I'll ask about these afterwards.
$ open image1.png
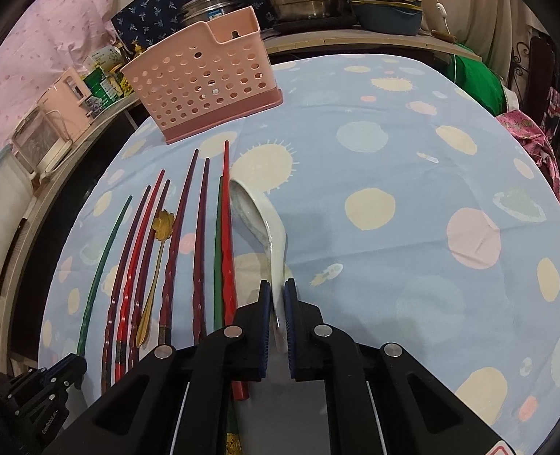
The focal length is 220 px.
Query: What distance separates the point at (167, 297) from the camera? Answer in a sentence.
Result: The point at (167, 297) lies at roughly 14.2 centimetres from the camera.
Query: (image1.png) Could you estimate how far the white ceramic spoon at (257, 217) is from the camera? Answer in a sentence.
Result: The range from the camera to the white ceramic spoon at (257, 217) is 15.2 centimetres.
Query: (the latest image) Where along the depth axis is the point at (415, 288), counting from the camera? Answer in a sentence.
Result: The depth of the point at (415, 288) is 10.6 centimetres.
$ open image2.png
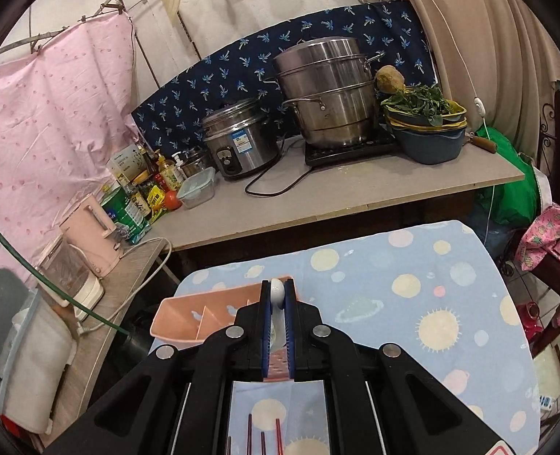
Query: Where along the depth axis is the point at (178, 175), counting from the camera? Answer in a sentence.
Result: The distance from the camera to the point at (178, 175) is 94.4 centimetres.
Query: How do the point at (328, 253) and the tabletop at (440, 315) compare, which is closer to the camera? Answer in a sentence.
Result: Depth-wise, of the point at (328, 253) and the tabletop at (440, 315), the nearer is the tabletop at (440, 315).
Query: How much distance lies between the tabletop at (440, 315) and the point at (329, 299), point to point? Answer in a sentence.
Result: The actual distance between the tabletop at (440, 315) and the point at (329, 299) is close to 18.1 centimetres.
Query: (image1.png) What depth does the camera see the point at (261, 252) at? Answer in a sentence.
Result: The point at (261, 252) is at a depth of 14.7 centimetres.
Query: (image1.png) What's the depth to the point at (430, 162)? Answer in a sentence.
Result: Along the camera's viewing axis, the point at (430, 162) is 14.9 centimetres out.
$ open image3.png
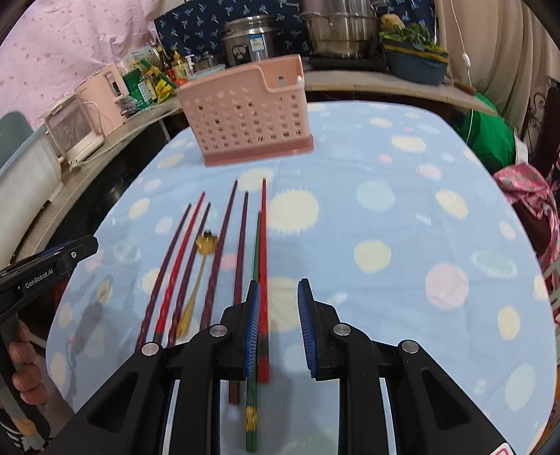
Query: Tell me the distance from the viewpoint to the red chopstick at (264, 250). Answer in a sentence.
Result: The red chopstick at (264, 250) appears at a camera distance of 22.1 centimetres.
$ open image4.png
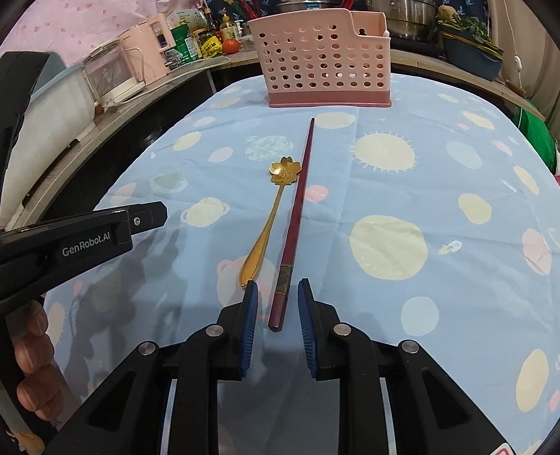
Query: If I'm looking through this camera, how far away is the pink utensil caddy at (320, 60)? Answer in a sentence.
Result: The scene depth at the pink utensil caddy at (320, 60) is 23.3 centimetres.
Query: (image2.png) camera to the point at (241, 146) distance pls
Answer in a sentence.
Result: The camera is separated from the point at (241, 146) by 71.0 centimetres.
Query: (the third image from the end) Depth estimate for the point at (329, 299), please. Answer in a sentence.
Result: The point at (329, 299) lies at roughly 34.4 centimetres from the camera.
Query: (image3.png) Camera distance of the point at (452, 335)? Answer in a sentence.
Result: The estimated depth of the point at (452, 335) from the camera is 12.7 centimetres.
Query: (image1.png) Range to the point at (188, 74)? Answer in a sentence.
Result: The point at (188, 74) sits 21.1 centimetres from the camera.
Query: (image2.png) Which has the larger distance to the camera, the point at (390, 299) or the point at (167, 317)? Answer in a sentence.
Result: For the point at (390, 299) versus the point at (167, 317), the deeper object is the point at (390, 299).
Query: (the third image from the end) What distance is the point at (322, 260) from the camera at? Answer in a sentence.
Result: The distance from the camera to the point at (322, 260) comes out to 41.8 centimetres.
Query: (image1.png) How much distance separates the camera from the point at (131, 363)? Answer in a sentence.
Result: Seen from the camera, the point at (131, 363) lies at a depth of 11.8 centimetres.
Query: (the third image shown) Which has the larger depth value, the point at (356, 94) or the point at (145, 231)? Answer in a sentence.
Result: Of the point at (356, 94) and the point at (145, 231), the one farther from the camera is the point at (356, 94).
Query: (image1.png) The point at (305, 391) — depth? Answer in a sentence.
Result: From where the picture was taken, the point at (305, 391) is about 9.3 centimetres away.
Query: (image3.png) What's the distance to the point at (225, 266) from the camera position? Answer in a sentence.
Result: The camera is separated from the point at (225, 266) by 21.8 centimetres.
